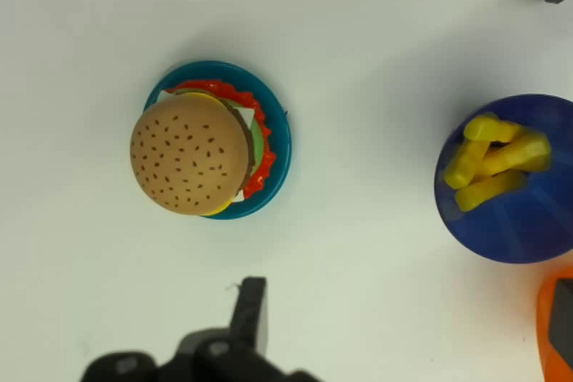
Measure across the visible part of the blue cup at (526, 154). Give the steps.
True span ≈ 8.4 cm
Edges: (526, 94), (526, 263)
Apparent span = 263 − 94 = 169 px
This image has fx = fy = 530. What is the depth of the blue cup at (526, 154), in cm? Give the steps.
Depth = focal length × true span ÷ apparent span = 530 × 8.4 ÷ 169 = 26.3 cm
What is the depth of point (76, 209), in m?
0.375
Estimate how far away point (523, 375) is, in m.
0.355
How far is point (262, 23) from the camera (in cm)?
31.2
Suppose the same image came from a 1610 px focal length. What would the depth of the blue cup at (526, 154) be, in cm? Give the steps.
Depth = focal length × true span ÷ apparent span = 1610 × 8.4 ÷ 169 = 80.0 cm
